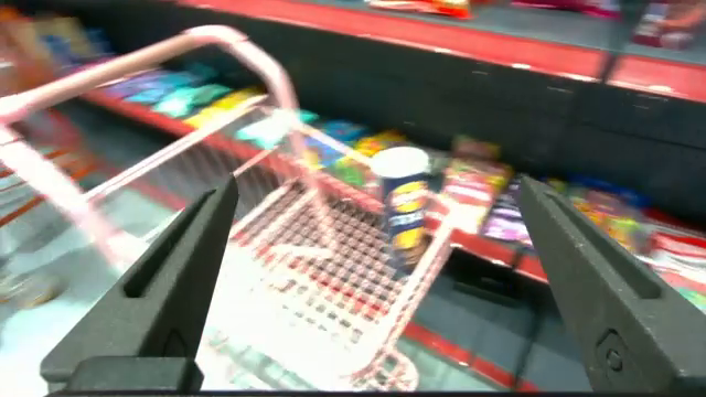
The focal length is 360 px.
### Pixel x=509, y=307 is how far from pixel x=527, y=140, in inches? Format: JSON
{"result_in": 20.3}

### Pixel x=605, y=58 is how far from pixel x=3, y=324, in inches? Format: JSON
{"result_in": 77.4}

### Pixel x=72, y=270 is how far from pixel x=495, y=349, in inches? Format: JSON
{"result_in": 64.5}

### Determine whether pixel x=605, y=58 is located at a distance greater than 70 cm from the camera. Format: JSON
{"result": false}

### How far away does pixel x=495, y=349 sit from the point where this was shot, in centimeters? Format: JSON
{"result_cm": 102.4}

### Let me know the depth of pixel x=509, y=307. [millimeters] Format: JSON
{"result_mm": 1100}

